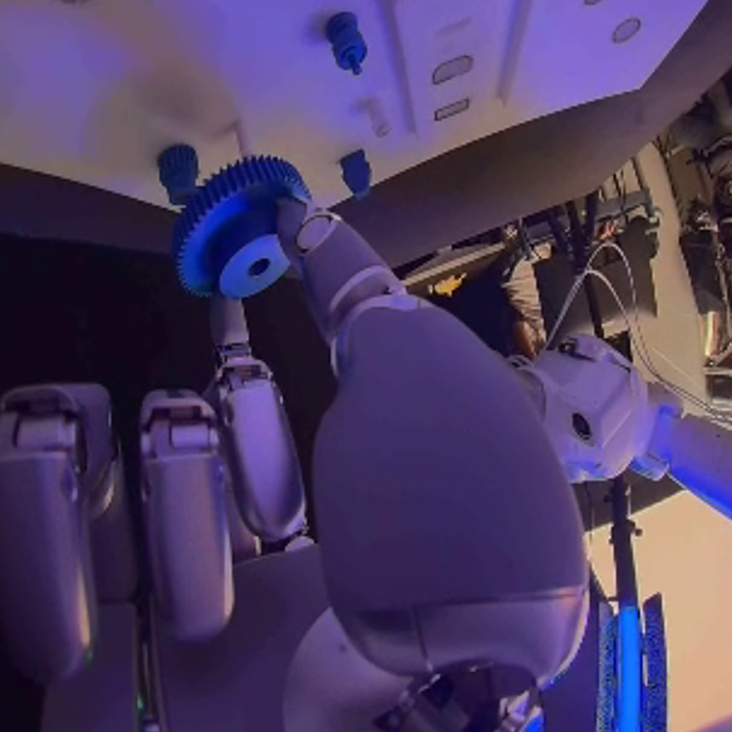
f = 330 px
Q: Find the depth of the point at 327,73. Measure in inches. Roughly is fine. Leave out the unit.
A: 5
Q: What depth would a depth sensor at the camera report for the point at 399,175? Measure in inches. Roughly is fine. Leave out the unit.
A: 11
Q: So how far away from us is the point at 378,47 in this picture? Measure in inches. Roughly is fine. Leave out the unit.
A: 5
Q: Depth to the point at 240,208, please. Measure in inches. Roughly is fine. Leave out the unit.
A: 4
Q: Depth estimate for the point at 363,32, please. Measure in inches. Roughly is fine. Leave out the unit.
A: 5
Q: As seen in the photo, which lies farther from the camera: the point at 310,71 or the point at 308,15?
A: point at 310,71
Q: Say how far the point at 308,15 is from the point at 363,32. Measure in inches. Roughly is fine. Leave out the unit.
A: 1
